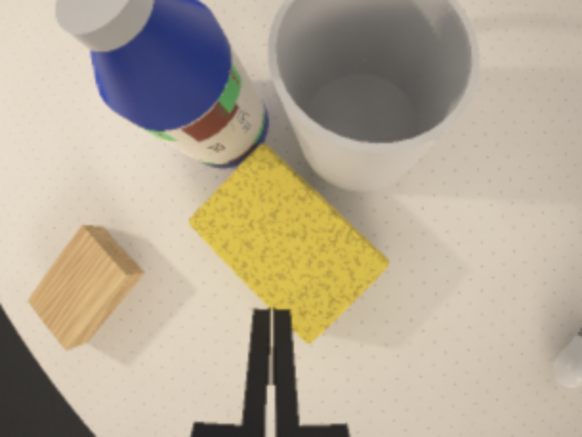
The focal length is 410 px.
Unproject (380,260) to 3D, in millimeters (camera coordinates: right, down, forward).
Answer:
(46, 22, 208)

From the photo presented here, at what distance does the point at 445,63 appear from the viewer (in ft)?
0.522

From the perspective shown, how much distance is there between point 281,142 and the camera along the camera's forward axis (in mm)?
248

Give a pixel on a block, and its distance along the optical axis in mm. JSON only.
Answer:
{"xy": [84, 287], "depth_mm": 231}

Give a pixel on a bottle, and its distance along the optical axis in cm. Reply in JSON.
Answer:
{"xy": [163, 62], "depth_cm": 12.5}

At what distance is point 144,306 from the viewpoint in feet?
0.830

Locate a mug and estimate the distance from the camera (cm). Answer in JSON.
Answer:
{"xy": [371, 67], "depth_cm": 22.9}

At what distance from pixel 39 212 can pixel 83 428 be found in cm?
128.7

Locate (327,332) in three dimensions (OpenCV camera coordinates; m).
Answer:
(0.022, 0.069, 0.239)

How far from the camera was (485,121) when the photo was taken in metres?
0.233

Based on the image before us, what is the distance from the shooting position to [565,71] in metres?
0.227

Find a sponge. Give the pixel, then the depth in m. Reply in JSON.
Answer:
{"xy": [289, 243], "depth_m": 0.214}

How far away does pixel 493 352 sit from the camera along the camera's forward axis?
0.742 feet

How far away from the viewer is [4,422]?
3.994 ft

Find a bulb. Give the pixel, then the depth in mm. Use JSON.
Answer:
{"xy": [581, 353], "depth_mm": 197}

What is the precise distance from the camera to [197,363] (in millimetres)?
247
